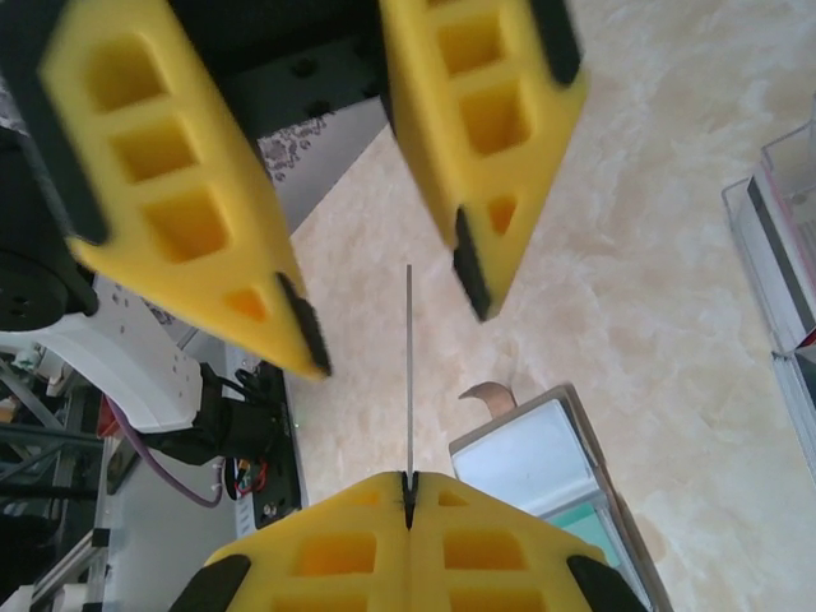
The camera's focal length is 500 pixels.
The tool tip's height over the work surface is 24.1 cm.
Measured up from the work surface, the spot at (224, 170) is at 29.1 cm.
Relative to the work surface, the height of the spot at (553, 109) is 25.7 cm.
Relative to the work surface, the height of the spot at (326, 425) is 0.0 cm.
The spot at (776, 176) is 4.7 cm above the work surface.
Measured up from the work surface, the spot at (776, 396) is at 0.0 cm.
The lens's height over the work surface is 31.4 cm.
